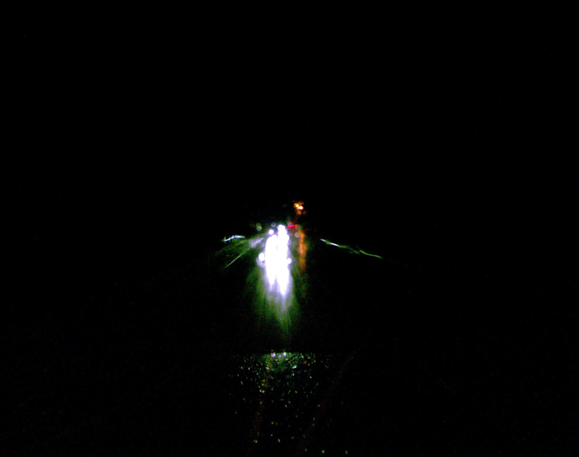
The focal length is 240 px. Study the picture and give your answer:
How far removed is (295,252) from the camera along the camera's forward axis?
15.2m

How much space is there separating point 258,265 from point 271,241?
15824 millimetres

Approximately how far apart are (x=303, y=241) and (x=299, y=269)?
1516 centimetres

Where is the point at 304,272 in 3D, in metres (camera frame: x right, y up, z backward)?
(0.55, -1.62, -8.88)

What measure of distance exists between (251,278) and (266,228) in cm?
5910

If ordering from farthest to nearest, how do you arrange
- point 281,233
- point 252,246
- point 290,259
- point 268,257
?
point 281,233
point 252,246
point 268,257
point 290,259

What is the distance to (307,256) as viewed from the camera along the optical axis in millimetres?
13438

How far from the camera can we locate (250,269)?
31.6 feet

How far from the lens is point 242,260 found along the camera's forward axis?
39.9ft

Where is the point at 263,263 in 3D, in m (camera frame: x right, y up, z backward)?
(-1.21, -1.64, -11.23)

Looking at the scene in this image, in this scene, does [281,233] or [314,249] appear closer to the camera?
[314,249]

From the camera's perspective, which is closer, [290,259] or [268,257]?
[290,259]

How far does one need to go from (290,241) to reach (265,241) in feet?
9.58

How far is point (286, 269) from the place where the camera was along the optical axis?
9425mm

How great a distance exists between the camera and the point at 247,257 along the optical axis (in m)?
13.2

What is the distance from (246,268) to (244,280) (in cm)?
235

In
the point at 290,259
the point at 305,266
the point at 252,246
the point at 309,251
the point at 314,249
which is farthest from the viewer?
the point at 252,246

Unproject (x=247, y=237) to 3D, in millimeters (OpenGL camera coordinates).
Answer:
(-5905, -1302, -33914)

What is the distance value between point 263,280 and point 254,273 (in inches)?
53.7

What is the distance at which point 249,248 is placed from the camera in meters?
18.0

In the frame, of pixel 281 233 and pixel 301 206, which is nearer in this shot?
pixel 281 233

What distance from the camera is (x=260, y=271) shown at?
923cm

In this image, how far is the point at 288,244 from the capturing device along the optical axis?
71.7ft
